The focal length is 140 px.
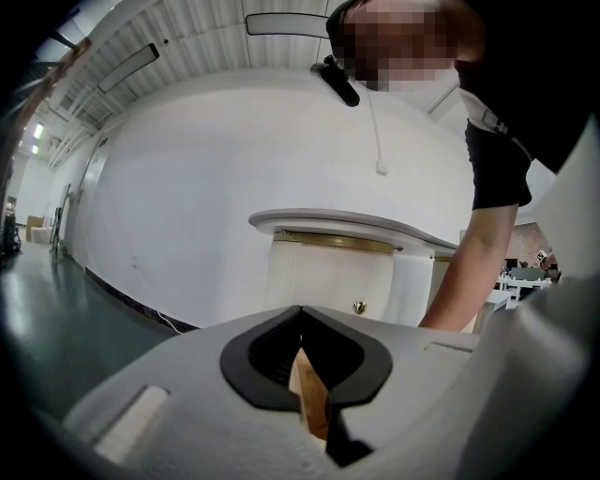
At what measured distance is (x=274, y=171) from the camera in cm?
87.4

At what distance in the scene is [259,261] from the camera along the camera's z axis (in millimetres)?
809

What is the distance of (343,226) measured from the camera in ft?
0.780

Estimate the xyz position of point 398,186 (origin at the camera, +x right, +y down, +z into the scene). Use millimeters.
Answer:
(781, -417, 954)

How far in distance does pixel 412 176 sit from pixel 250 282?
1504 mm

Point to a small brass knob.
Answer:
[358, 307]

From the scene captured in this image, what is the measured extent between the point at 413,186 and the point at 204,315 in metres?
1.858

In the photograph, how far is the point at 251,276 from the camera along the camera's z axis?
2.619ft

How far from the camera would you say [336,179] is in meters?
0.905

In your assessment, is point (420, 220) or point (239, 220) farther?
point (420, 220)

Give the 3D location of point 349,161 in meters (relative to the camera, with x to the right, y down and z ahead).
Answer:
(0.356, -0.563, 0.931)

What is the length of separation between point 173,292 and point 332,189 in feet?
4.240

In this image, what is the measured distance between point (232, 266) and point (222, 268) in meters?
0.069

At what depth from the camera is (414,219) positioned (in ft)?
3.087

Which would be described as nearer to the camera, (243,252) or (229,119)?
(243,252)

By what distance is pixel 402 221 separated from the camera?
92.6 cm

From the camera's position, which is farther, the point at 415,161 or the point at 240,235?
the point at 415,161

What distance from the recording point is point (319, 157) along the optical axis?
0.913 m
